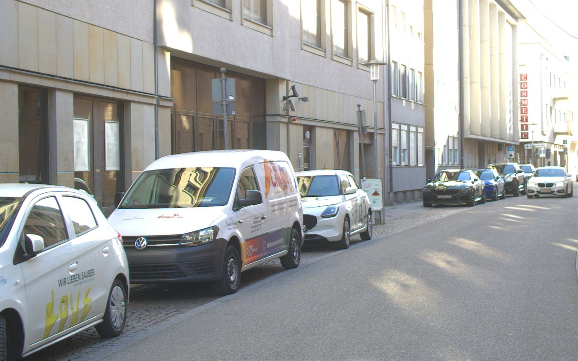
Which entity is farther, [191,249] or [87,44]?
[87,44]

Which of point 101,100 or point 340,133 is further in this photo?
point 340,133

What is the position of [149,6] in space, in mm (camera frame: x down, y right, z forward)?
(-3158, -2566, 19221)

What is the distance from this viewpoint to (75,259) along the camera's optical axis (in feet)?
27.8

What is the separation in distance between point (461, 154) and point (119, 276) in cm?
4417

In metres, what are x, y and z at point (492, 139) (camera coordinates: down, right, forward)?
(-2.29, 12.67, 63.56)

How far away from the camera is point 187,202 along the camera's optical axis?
14532mm

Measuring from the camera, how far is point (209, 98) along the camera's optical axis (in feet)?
76.1

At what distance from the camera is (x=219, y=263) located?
12.1 meters

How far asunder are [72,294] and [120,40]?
1024 cm

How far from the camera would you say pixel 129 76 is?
1825 centimetres

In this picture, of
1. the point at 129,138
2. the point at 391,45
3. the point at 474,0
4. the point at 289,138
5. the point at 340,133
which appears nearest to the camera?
the point at 129,138

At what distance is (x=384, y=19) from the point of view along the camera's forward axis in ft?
123

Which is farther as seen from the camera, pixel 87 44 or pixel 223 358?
pixel 87 44

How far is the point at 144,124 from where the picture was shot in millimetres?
18918

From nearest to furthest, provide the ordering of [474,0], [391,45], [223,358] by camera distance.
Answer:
[223,358], [391,45], [474,0]

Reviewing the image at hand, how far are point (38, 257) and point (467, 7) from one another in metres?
48.5

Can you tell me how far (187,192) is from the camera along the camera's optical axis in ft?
49.1

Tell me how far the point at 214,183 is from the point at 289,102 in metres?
13.4

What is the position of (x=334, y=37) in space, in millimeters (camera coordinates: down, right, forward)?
(-4246, 1442, 31677)

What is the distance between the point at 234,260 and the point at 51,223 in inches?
149

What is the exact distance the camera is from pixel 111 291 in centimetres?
927

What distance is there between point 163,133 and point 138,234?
7.86 metres
